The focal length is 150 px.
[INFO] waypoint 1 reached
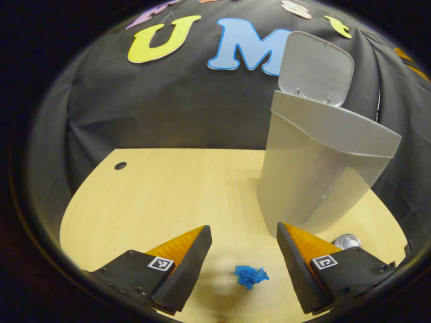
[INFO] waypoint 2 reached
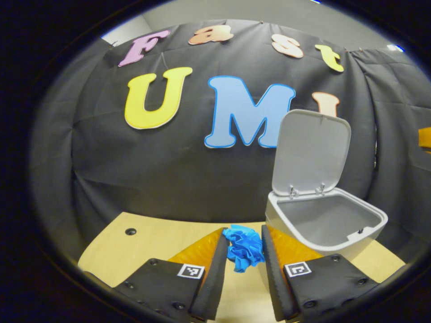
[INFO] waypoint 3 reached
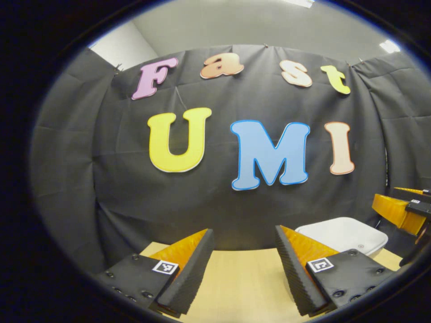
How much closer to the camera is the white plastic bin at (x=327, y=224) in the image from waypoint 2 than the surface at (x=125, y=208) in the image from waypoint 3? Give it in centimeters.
39.6
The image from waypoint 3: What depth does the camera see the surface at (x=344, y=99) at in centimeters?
51.1
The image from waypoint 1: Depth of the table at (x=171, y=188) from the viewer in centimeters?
39.6
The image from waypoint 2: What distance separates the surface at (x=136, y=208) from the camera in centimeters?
62.4
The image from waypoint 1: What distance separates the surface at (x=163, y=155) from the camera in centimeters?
57.5
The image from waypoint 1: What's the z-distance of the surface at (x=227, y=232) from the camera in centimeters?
27.3
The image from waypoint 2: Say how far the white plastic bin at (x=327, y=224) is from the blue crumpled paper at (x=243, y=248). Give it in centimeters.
34.0
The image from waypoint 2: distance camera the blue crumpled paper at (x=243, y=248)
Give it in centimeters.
10.9
